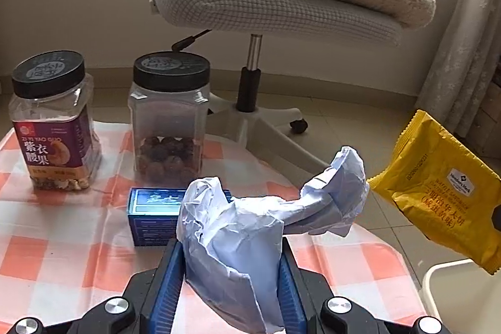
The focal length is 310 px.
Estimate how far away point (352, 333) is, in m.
0.063
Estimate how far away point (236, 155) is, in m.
0.486
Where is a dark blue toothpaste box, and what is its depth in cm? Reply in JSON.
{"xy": [152, 210], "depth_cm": 29.8}
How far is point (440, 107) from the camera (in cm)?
112.0
